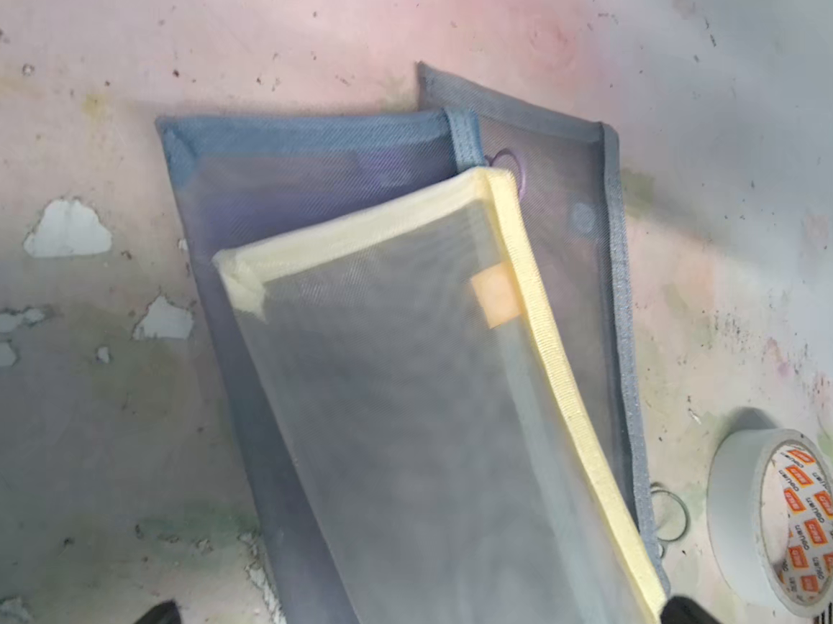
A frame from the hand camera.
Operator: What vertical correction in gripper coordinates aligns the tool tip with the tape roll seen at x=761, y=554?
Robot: down by 11.6 cm
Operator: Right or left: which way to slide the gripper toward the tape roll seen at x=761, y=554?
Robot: right
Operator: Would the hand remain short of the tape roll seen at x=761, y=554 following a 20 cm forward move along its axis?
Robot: nope
